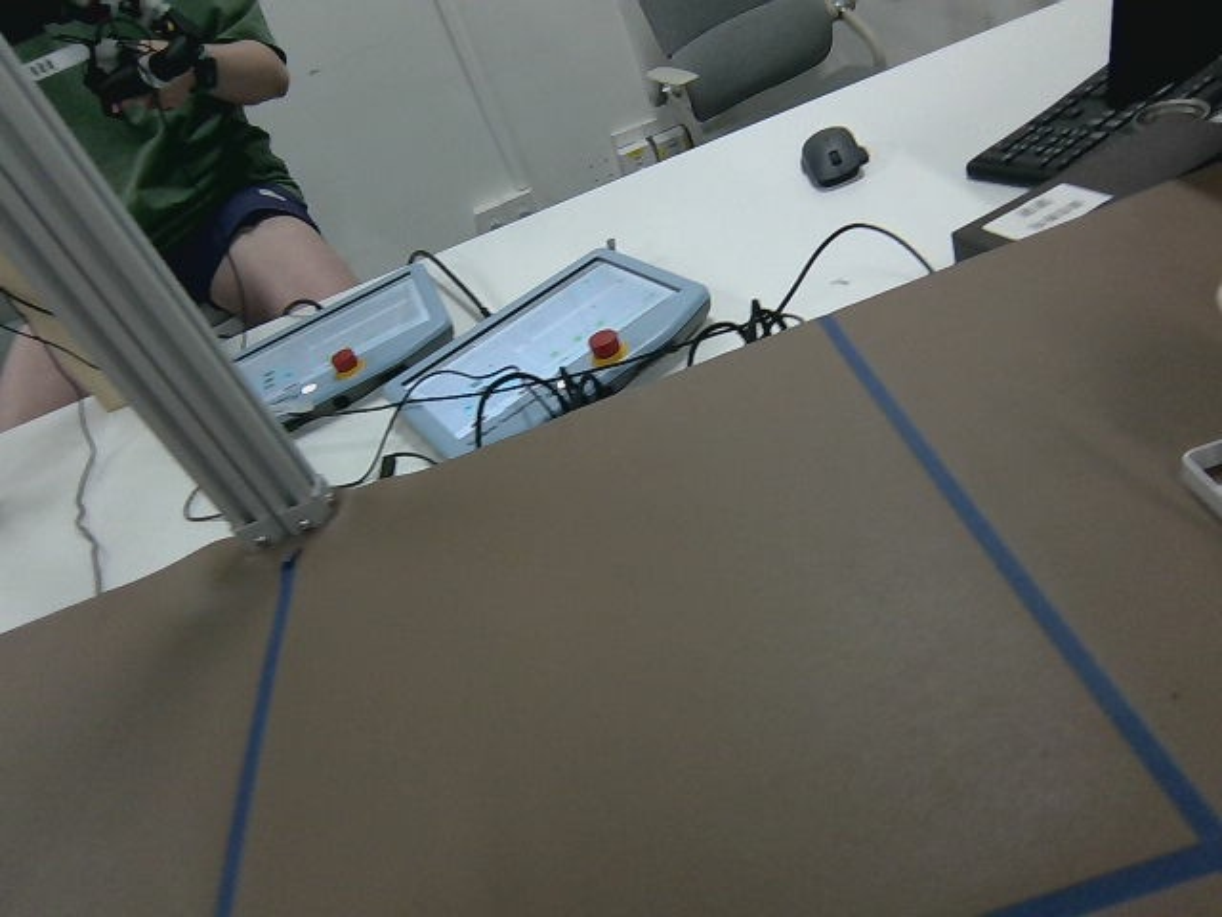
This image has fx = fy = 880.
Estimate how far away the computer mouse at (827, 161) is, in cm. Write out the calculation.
Physical size ≈ 6.6 cm
Edges: (811, 179), (852, 137)
Size in the image = √((852 − 811)² + (179 − 137)²) = 59 px
Distance = focal length × physical size ÷ size in the image = 880 × 6.6 ÷ 59 = 98.4 cm
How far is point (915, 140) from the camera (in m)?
1.006
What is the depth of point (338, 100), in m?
2.238
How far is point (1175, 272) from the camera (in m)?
0.518
